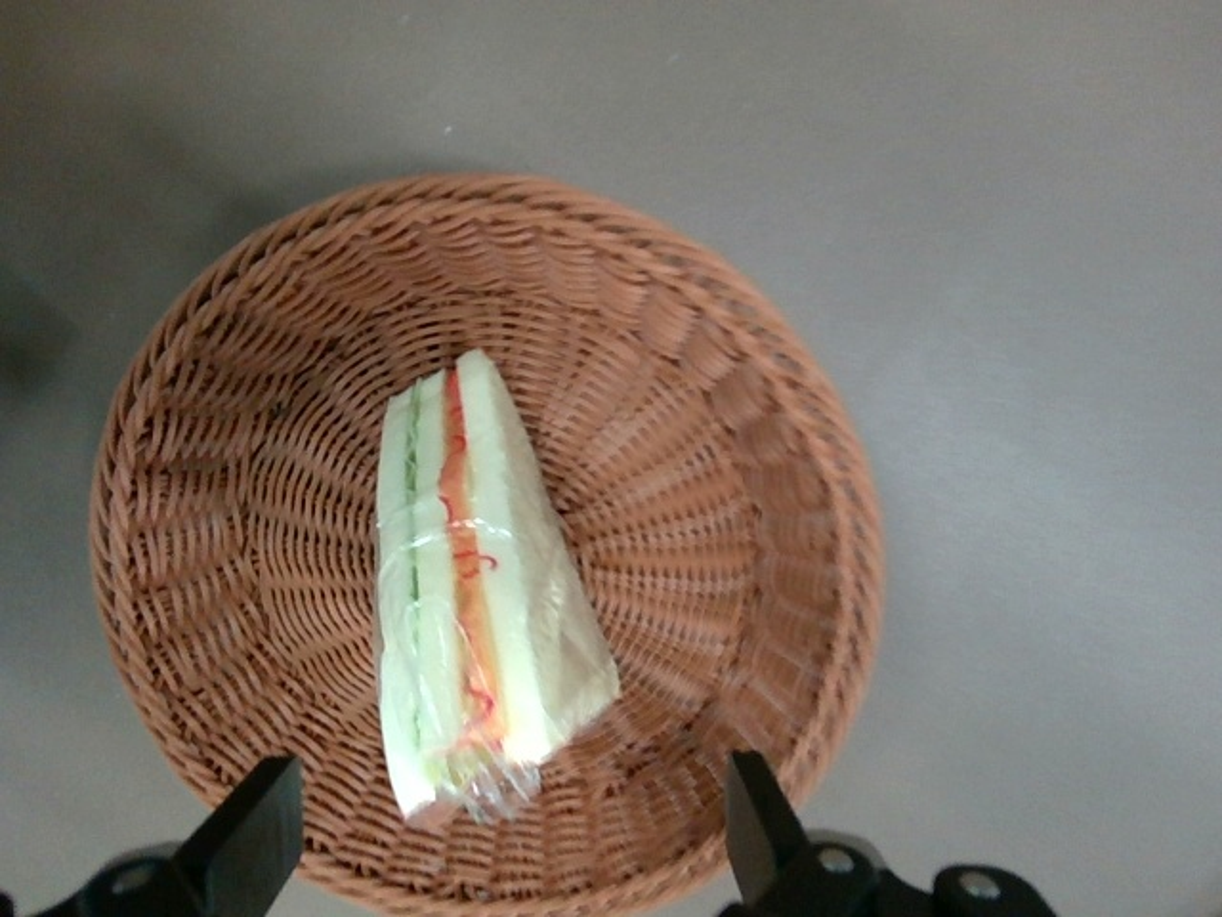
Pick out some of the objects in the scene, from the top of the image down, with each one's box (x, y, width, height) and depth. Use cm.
brown wicker basket: [92, 176, 790, 739]; 29.7 cm
wrapped sandwich: [376, 352, 243, 466]; 21.3 cm

